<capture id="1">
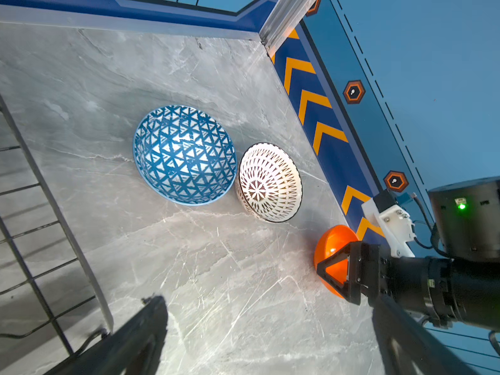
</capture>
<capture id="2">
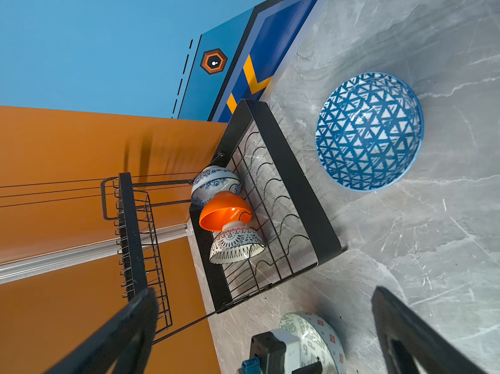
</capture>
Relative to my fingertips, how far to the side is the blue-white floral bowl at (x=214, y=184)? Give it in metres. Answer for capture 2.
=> left 0.101
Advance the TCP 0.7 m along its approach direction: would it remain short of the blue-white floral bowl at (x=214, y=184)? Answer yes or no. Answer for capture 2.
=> no
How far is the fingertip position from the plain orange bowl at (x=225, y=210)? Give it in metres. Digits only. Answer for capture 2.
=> 0.394
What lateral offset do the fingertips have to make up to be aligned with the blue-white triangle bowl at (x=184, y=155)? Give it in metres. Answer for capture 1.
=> left 0.116
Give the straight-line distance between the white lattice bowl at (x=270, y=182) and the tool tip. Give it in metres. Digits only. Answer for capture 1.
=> 0.272
